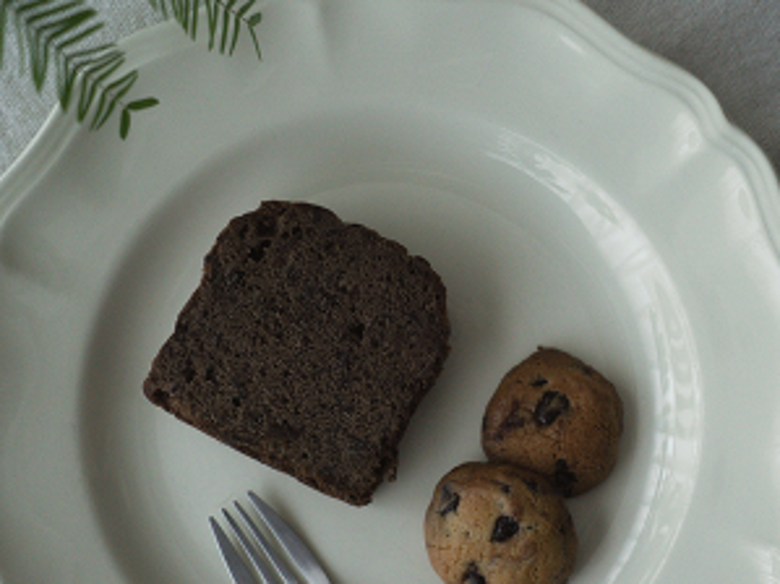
Operator: I need the width of the chocolate pound cake slice located at (306, 348). No need to be exact. Write numbers in words.
Robot: seven centimetres
Operator: What's the camera's distance to the chocolate chip cookie located at (499, 535)? No need to be exact. Write numbers in words.
Robot: thirty centimetres
